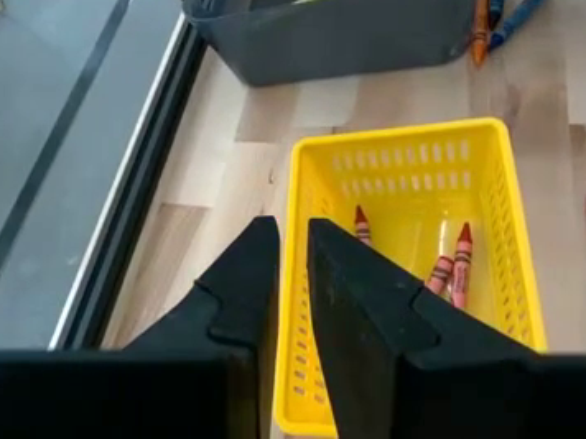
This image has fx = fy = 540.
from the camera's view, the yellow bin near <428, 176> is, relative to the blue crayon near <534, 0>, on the left.
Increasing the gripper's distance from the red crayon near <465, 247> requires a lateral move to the left.
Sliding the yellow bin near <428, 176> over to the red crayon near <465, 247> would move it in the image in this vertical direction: down.
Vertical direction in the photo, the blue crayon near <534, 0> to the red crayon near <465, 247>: down.
